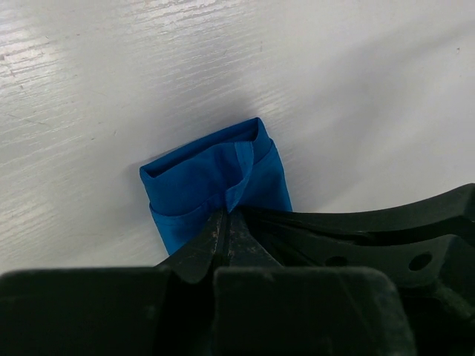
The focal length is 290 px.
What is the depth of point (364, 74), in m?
0.187
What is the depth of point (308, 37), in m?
0.161
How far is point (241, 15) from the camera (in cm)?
14.2
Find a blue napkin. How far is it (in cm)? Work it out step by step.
Location: (230, 168)
Opposite edges: (150, 208), (280, 161)
Apparent size = sqrt((280 - 150)**2 + (208 - 161)**2) = 138 px
Actual size ~ 7.8 cm
Depth = focal length * actual size / apparent size = 290 * 7.8 / 138 = 16.4 cm
